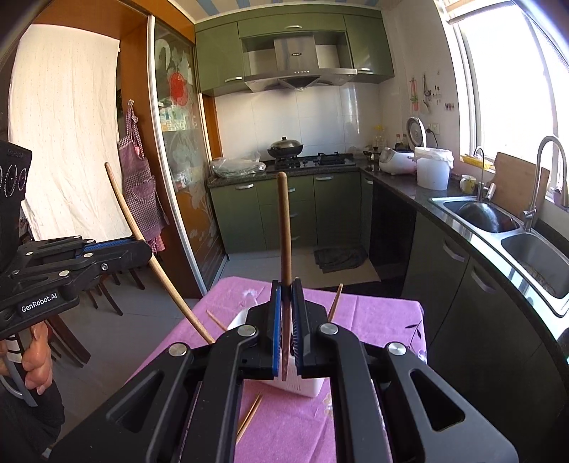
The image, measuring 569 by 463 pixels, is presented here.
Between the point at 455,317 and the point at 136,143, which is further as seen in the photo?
the point at 136,143

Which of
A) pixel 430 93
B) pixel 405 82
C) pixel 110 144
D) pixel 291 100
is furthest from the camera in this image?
pixel 291 100

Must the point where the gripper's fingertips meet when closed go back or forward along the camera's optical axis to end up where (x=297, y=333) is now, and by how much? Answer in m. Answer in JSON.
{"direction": "back", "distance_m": 0.048}

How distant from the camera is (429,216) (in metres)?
0.758

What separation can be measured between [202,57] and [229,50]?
0.255m

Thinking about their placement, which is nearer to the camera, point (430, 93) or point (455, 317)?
point (455, 317)

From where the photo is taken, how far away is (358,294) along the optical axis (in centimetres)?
150.1

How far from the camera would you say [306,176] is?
1.710 metres

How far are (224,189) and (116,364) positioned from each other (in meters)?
1.656

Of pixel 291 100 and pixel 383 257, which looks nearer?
pixel 383 257

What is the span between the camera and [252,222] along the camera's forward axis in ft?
6.278

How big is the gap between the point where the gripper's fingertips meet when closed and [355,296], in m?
0.462

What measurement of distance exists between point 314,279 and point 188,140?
1.483 m

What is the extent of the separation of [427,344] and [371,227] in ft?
3.297

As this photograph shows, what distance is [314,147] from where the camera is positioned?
82.85 inches

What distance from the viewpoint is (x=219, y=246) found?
1991mm

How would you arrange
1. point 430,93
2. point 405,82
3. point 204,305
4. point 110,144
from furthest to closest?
point 405,82 > point 430,93 > point 110,144 > point 204,305

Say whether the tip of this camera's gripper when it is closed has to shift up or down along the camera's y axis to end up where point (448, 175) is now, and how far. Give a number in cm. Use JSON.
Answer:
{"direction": "up", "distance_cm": 37.1}

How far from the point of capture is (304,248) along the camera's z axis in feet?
6.669

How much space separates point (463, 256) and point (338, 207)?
1320 millimetres

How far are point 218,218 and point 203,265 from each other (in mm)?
478

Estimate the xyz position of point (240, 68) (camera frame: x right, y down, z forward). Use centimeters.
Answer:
(-35.9, -141.7, 144.8)

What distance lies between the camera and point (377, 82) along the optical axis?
1.682 m

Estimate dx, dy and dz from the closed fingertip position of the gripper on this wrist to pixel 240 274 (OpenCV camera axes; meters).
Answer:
(-0.380, 0.310, 1.782)

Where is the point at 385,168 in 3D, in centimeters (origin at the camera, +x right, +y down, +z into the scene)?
(69.8, -45.1, 132.8)

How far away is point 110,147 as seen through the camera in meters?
0.953

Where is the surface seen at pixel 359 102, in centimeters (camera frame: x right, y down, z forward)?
(79.9, -137.9, 187.2)
